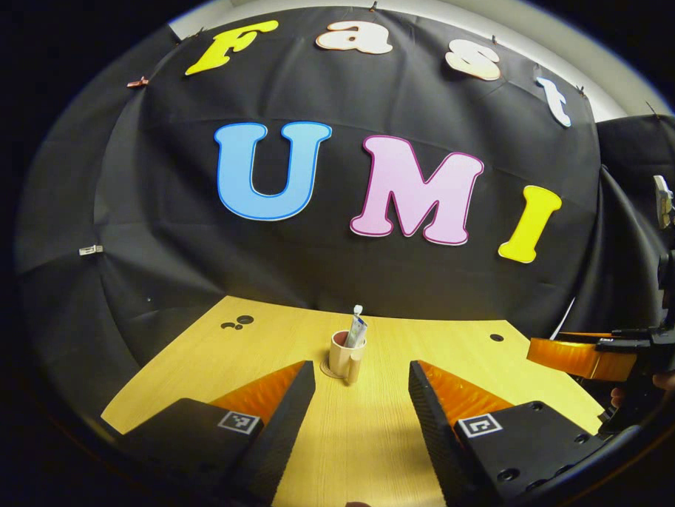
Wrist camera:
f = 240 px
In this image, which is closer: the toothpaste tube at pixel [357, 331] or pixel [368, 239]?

The toothpaste tube at pixel [357, 331] is closest.

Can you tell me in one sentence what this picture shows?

A fisheye view past two black-and-orange gripper fingers shows a pale mug with a tube standing in it on a light wooden table, in front of a black backdrop with colourful letters spelling "Fast UMI", with part of another gripper at the right.

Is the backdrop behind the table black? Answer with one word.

Yes

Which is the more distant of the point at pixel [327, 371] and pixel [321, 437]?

The point at pixel [327, 371] is deeper.

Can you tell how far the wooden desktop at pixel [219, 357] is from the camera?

Maybe 0.458 metres.

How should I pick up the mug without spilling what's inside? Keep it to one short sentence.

Grip it firmly by its sides or handle and keep it upright as you lift.

